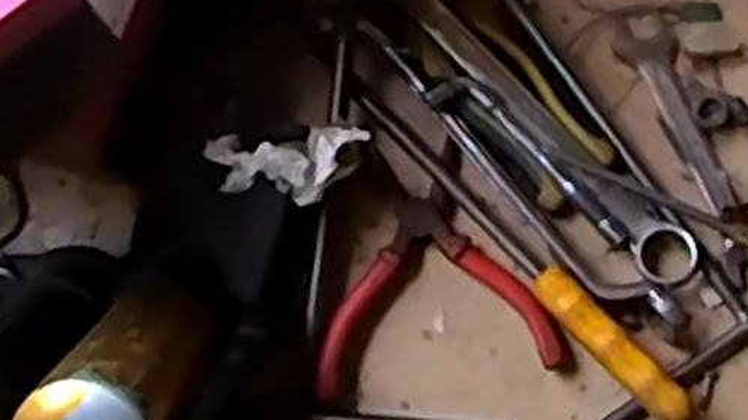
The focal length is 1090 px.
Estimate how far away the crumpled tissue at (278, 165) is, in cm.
50.0
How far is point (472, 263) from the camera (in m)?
0.51
